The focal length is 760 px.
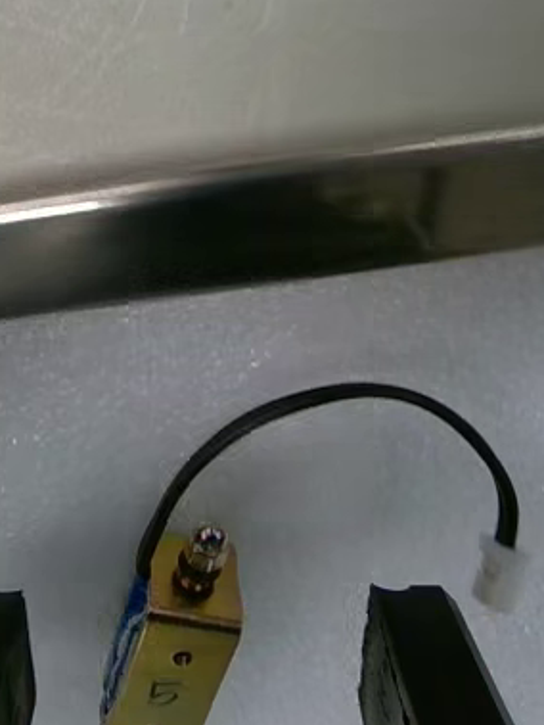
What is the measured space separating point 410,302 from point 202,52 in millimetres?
45

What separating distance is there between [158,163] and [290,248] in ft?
0.096

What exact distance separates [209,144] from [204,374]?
0.033 metres

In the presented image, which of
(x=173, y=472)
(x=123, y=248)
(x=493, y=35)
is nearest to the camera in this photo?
(x=123, y=248)

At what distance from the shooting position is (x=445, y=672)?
92 mm

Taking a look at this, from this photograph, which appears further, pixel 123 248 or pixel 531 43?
pixel 531 43

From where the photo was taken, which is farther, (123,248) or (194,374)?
(194,374)

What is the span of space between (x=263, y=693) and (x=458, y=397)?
0.063 metres

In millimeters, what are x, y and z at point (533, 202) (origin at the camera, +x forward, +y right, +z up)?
(78, 27, 16)

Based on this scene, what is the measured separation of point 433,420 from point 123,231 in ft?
0.205

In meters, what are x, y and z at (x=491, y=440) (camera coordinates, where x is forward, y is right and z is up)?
(0.120, 0.033, -0.011)

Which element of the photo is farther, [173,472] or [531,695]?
[531,695]

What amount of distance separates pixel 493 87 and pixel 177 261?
52 millimetres

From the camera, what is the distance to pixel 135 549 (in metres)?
0.121

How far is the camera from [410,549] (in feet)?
0.419

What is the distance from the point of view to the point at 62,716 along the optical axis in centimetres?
13.4

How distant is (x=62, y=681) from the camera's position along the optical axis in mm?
130

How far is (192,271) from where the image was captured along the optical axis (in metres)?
0.076

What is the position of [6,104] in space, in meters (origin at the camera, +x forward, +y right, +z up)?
(0.090, -0.034, 0.033)

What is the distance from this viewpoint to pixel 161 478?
0.116 metres

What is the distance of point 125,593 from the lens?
4.88 inches

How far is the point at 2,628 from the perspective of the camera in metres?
0.096

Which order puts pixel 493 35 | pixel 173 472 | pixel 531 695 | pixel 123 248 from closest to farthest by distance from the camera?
pixel 123 248
pixel 493 35
pixel 173 472
pixel 531 695
